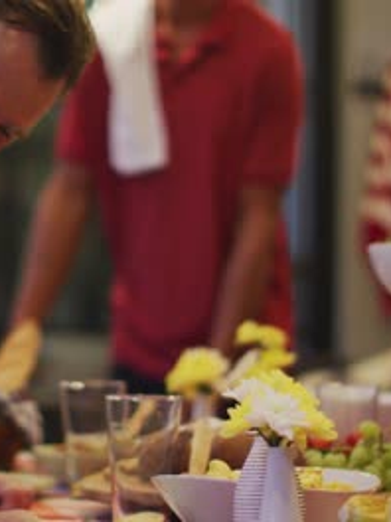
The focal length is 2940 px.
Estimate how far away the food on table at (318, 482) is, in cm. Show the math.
Edge pixels: (297, 480), (352, 486)
Physical size ≈ 6.3 cm
Size in pixels = √((352 - 297)² + (486 - 480)²) = 55 px
Depth = focal length × physical size / size in pixels = 2940 × 6.3 / 55 = 336.8 cm
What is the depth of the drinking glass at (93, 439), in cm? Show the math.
Edge pixels: (67, 380), (71, 486)
Physical size ≈ 13.9 cm
Size in pixels = √((71 - 67)² + (486 - 380)²) = 106 px
Depth = focal length × physical size / size in pixels = 2940 × 13.9 / 106 = 385.5 cm
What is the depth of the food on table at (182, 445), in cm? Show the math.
Edge pixels: (159, 473), (252, 436)
Physical size ≈ 11.9 cm
Size in pixels = √((252 - 159)² + (473 - 436)²) = 100 px
Depth = focal length × physical size / size in pixels = 2940 × 11.9 / 100 = 349.9 cm
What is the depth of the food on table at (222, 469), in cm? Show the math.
Edge pixels: (207, 466), (239, 474)
Physical size ≈ 3.8 cm
Size in pixels = √((239 - 207)² + (474 - 466)²) = 33 px
Depth = focal length × physical size / size in pixels = 2940 × 3.8 / 33 = 338.5 cm
